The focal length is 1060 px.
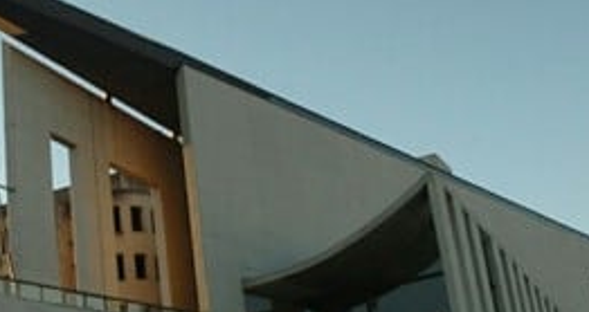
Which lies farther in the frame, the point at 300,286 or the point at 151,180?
the point at 151,180

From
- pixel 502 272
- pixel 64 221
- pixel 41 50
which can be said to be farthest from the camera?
pixel 64 221

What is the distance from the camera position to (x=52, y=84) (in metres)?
39.2

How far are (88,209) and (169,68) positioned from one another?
6.20 meters

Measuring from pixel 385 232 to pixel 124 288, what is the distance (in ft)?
99.9

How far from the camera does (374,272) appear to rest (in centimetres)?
3691

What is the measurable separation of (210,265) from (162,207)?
854 centimetres

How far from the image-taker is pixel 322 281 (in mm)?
37307

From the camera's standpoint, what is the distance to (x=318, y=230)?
138 ft

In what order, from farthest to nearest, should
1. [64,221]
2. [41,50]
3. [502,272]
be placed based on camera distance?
[64,221] > [41,50] > [502,272]

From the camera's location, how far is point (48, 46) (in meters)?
38.2

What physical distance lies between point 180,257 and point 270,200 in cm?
592

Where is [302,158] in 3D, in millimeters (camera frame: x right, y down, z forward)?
(277, 98, 42632)

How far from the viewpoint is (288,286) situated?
3727 centimetres

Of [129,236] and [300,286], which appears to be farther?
[129,236]

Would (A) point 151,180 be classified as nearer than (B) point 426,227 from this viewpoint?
No

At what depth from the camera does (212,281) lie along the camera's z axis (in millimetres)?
36031

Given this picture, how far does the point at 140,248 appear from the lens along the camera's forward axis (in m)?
63.7

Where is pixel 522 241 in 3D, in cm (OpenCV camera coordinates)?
(861, 332, 4210)

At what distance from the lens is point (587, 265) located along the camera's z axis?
4891cm

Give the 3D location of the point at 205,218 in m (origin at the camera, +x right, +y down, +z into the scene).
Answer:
(-3.07, 2.18, 36.72)

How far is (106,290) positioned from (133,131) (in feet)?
26.3

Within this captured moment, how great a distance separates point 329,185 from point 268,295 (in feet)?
23.3
